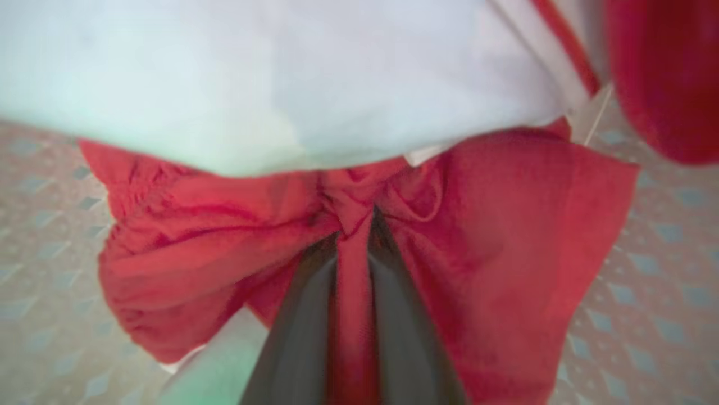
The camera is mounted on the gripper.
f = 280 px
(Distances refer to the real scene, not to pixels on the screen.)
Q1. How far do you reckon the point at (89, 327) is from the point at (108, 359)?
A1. roughly 1.4 centimeters

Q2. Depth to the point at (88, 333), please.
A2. roughly 9.5 centimeters

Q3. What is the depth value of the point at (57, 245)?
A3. roughly 9.9 centimeters

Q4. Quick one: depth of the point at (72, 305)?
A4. roughly 9.7 centimeters

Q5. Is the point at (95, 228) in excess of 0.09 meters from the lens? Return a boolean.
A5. true

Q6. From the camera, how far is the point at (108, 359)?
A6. roughly 9.5 centimeters

